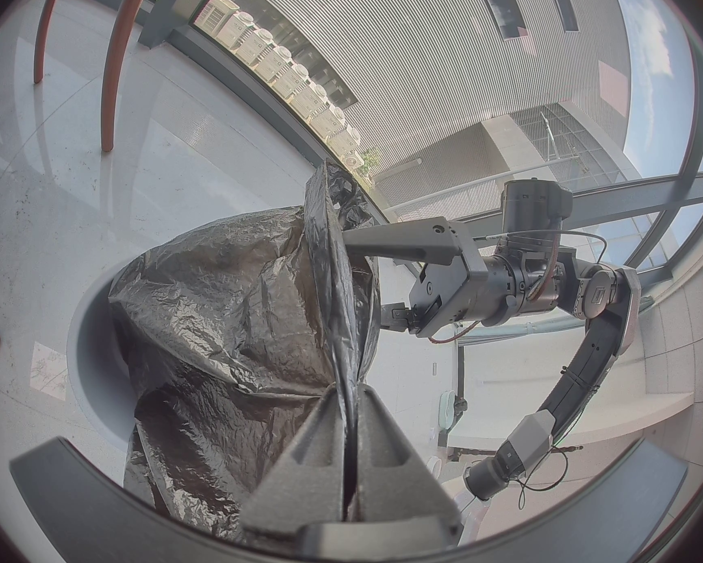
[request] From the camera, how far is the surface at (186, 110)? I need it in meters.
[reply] I'd estimate 0.359 m.
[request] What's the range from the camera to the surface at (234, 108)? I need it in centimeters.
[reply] The camera is 48.1 cm from the surface at (234, 108).
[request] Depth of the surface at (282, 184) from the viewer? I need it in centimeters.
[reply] 62.4 cm from the camera.
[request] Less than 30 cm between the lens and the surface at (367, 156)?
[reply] Nope.
